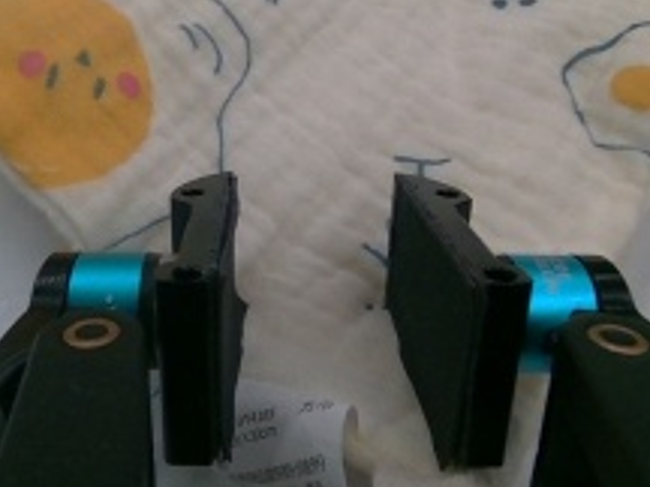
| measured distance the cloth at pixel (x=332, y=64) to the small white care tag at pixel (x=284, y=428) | 7 centimeters |
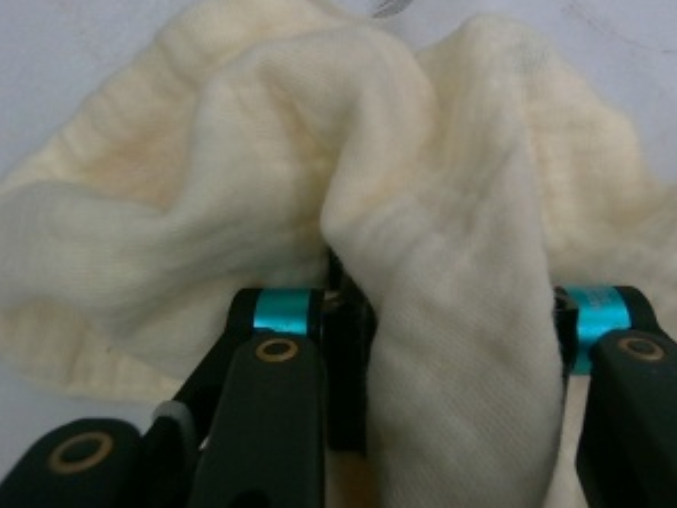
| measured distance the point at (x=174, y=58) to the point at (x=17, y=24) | 6 centimeters |
